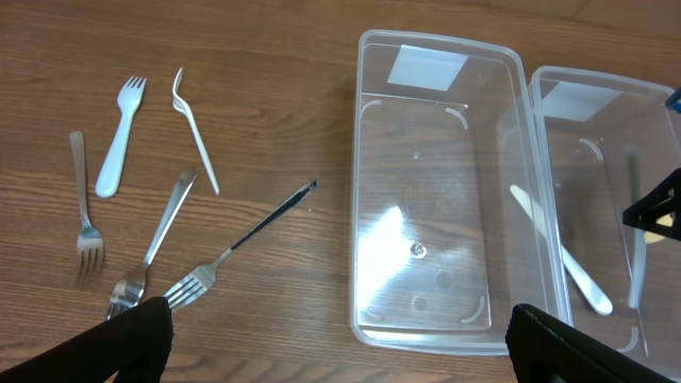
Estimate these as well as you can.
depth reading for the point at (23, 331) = 0.318 meters
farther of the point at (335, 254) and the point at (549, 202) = the point at (335, 254)
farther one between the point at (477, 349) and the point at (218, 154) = the point at (218, 154)
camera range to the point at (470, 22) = 0.533 meters
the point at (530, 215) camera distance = 0.341 meters
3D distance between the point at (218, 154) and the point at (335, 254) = 0.179 meters
